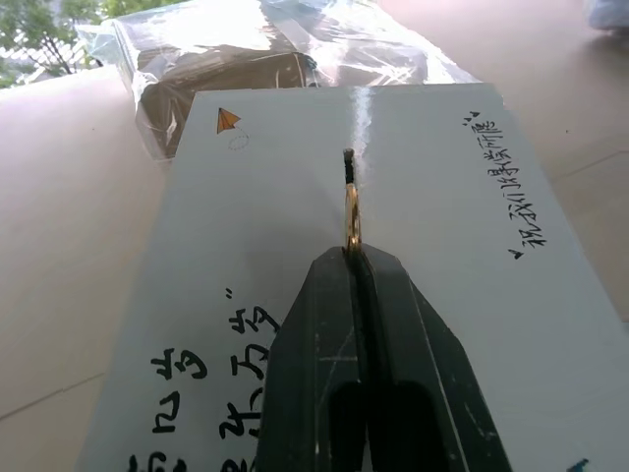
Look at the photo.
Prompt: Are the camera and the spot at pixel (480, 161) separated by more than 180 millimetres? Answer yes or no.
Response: no

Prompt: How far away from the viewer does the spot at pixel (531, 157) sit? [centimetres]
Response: The z-distance from the camera to the spot at pixel (531, 157) is 13.1 centimetres.

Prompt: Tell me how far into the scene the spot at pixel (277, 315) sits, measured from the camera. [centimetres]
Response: The spot at pixel (277, 315) appears at a camera distance of 10.0 centimetres.

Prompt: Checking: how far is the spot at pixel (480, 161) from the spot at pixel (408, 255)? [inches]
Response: The distance separating the spot at pixel (480, 161) and the spot at pixel (408, 255) is roughly 1.9 inches.

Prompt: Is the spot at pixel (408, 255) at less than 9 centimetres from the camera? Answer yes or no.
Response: no

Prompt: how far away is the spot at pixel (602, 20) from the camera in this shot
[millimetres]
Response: The spot at pixel (602, 20) sits 415 millimetres from the camera.

